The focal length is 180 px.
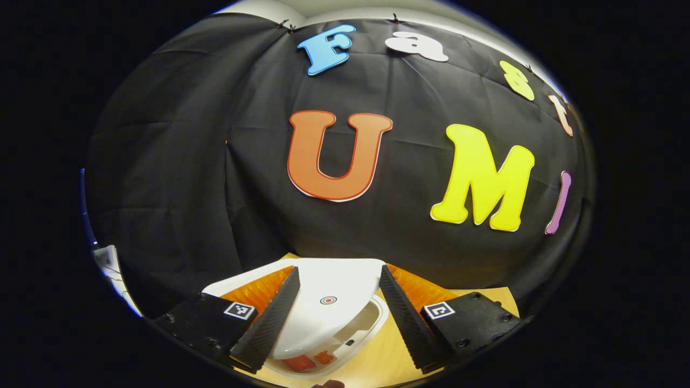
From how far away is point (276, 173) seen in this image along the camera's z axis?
498mm

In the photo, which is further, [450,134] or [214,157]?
[214,157]

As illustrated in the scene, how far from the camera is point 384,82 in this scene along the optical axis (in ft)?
1.261

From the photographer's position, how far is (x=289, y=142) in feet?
1.572

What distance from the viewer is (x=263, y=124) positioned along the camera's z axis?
1.565 ft

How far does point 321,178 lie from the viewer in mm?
466

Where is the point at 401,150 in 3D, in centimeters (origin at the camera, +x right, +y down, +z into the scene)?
(14.6, -13.7, 40.3)

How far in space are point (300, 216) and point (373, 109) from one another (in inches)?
16.14

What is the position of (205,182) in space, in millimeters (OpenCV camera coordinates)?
(-495, -62, 466)

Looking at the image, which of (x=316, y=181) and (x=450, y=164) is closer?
(x=450, y=164)

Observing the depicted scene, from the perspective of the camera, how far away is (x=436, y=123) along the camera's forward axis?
0.364 metres

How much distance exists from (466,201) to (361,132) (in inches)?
13.63

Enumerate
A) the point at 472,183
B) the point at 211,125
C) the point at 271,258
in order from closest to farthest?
the point at 472,183 < the point at 211,125 < the point at 271,258

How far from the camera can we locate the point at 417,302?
80 millimetres

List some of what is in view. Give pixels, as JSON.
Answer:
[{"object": "lid", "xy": [323, 302]}, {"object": "pop can", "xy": [302, 362]}]

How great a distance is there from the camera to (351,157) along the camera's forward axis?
1.445 feet

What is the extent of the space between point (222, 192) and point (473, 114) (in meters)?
0.882

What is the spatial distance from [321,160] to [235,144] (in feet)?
1.098
